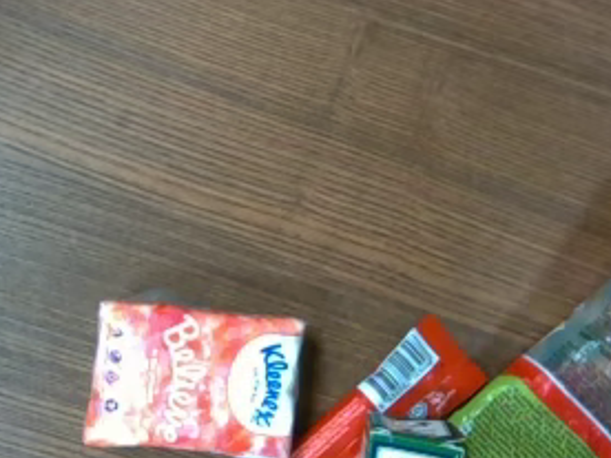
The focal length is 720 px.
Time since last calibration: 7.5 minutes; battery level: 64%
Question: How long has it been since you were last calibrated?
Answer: 7.5 minutes

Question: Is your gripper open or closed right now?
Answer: I can't tell, because my gripper isn't in view.

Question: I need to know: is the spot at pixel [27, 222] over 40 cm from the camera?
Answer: no

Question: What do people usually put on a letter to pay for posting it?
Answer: A postage stamp

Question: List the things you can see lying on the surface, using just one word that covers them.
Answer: Packages

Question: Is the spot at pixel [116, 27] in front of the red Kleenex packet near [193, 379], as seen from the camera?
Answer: no

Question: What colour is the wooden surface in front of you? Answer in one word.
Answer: Brown

